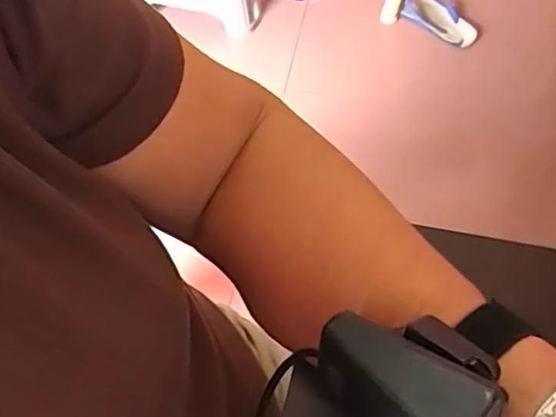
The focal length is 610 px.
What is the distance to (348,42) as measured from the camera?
1.633 metres

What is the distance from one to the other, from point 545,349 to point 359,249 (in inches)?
3.23

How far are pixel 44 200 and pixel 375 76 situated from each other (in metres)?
1.529

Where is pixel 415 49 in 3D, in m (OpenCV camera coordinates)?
(0.352, -0.406, 1.554)

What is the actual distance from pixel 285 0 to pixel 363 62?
0.266 m

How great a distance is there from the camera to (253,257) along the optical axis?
297mm

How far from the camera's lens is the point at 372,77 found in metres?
1.655

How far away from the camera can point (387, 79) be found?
1.638m

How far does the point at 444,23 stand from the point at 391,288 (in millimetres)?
1379

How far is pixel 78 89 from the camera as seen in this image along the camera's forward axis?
217mm

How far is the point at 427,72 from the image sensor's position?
156.6cm

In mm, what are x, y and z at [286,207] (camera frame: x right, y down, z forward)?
(4, 0, 283)

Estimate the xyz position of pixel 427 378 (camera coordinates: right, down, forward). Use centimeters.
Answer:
(4.8, 5.5, 19.8)

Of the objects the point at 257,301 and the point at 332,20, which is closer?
the point at 257,301

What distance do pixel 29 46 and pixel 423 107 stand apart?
151.2cm

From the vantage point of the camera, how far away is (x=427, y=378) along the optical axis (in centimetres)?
19.8

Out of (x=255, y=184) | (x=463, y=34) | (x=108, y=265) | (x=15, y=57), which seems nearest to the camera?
(x=15, y=57)

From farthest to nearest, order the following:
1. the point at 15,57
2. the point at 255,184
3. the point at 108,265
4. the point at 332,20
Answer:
1. the point at 332,20
2. the point at 255,184
3. the point at 108,265
4. the point at 15,57

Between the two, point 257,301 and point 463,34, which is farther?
point 463,34

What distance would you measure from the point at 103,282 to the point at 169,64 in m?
0.103

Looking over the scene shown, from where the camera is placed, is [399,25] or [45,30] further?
[399,25]

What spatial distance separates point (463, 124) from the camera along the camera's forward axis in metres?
1.589

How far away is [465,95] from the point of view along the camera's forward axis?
60.85 inches
